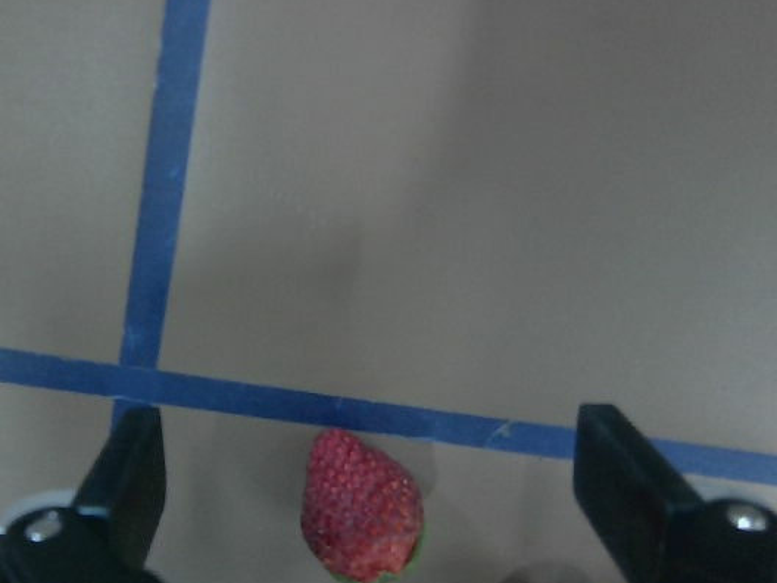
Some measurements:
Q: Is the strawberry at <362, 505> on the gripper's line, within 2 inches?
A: Yep
